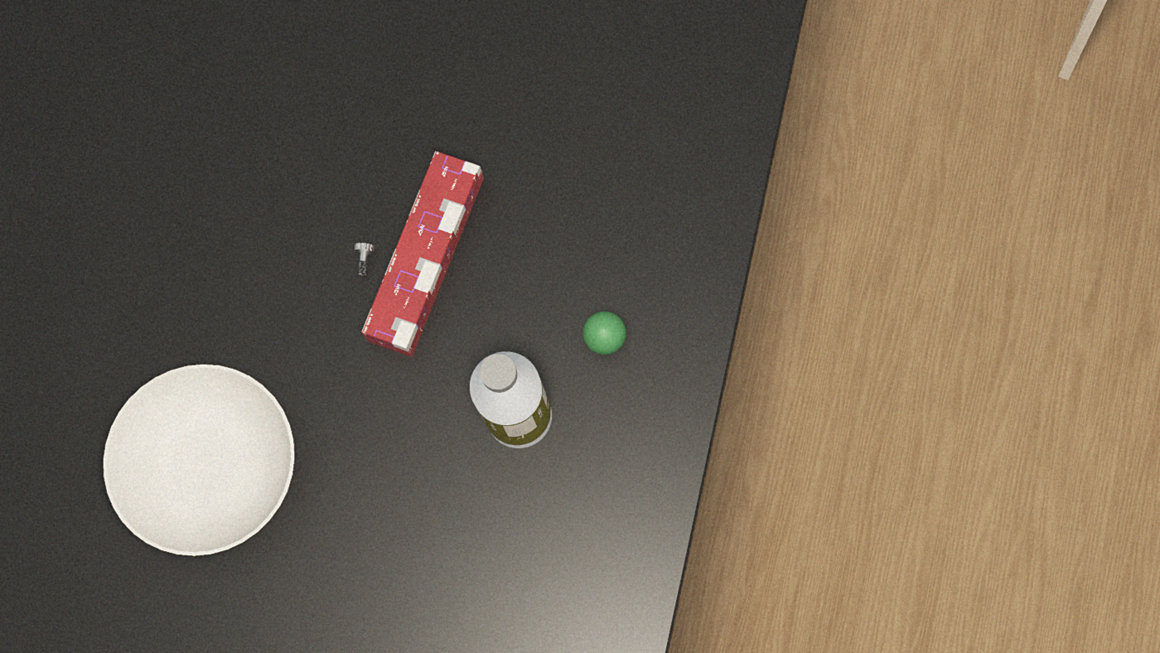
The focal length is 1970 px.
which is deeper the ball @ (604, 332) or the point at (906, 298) The point at (906, 298), I'd say.
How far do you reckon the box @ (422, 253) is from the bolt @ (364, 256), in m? I get 0.06 meters.
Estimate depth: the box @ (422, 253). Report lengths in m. It's about 1.81 meters away.
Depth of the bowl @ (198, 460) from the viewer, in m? 1.81 meters or so.
